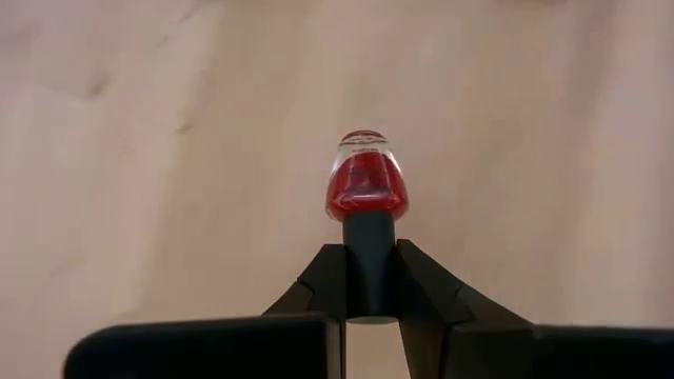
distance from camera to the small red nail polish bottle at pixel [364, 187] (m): 0.106
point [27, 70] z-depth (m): 0.183
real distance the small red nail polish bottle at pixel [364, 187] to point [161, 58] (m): 0.148
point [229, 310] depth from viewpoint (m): 0.167
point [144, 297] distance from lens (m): 0.168
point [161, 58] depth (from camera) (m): 0.183
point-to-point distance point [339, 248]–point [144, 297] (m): 0.126
